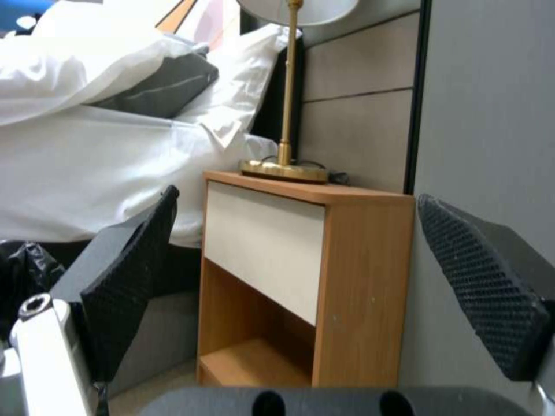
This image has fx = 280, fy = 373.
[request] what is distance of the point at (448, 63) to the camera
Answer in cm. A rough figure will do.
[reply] 53 centimetres
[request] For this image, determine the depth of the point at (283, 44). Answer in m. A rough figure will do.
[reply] 0.80 metres
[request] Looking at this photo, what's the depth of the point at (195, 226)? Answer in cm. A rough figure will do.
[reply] 66 centimetres
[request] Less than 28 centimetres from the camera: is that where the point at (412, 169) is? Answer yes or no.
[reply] no
